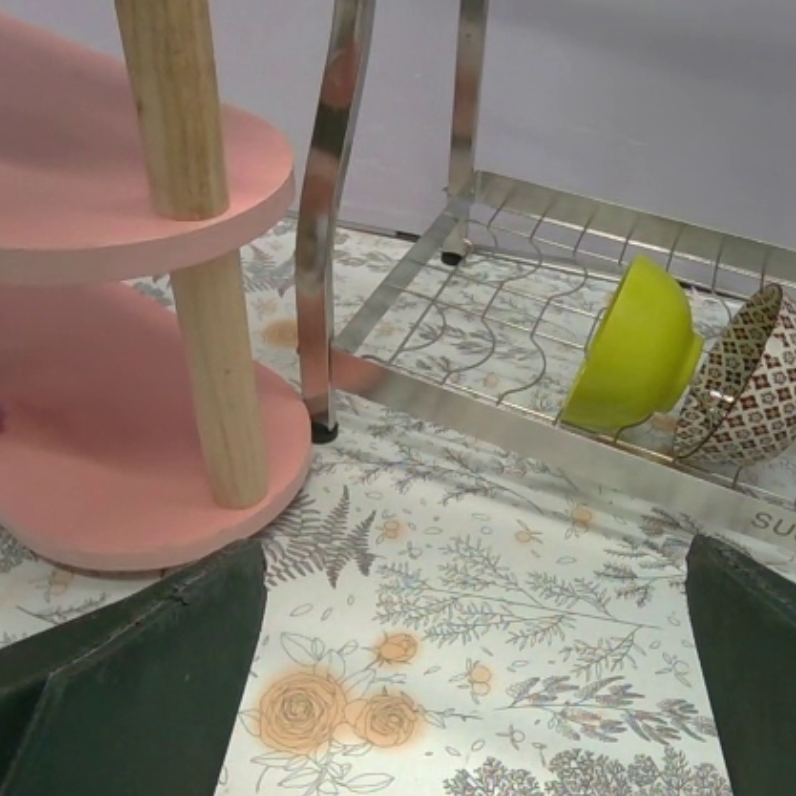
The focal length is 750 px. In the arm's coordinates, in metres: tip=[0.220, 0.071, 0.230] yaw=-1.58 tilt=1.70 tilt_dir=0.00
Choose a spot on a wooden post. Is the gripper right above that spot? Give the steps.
Wooden post: at (165, 25)
Going straight down, the gripper lands: below the image
Offset right in the image: about -0.109 m
Offset up in the image: about 0.178 m
Image right, in the arm's axes = (cos(yaw), sin(yaw)) = (cos(-1.58), sin(-1.58)) = (-0.009, -1.000)
Image up, in the arm's axes = (-sin(yaw), cos(yaw)) = (1.000, -0.009)
Move = offset right * image right + offset up * image up = -0.109 * (-0.009, -1.000) + 0.178 * (1.000, -0.009) = (0.179, 0.107) m
Target = tip + move = (0.220, 0.071) + (0.179, 0.107) = (0.399, 0.178) m
Length of the move = sqrt(0.179^2 + 0.107^2) = 0.209 m
Lined up (within 0.02 m)? 0.209 >= 0.02, so no
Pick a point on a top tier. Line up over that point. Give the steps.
Top tier: at (8, 165)
Going straight down, the gripper lands: below the image
Offset right in the image: about -0.196 m
Offset up in the image: about 0.213 m
Image right, in the arm's axes = (cos(yaw), sin(yaw)) = (cos(-1.58), sin(-1.58)) = (-0.009, -1.000)
Image up, in the arm's axes = (-sin(yaw), cos(yaw)) = (1.000, -0.009)
Move = offset right * image right + offset up * image up = -0.196 * (-0.009, -1.000) + 0.213 * (1.000, -0.009) = (0.215, 0.194) m
Target = tip + move = (0.220, 0.071) + (0.215, 0.194) = (0.435, 0.265) m
Length of the move = sqrt(0.215^2 + 0.194^2) = 0.290 m
Lined up before moving (within 0.02 m)? 0.290 >= 0.02, so no
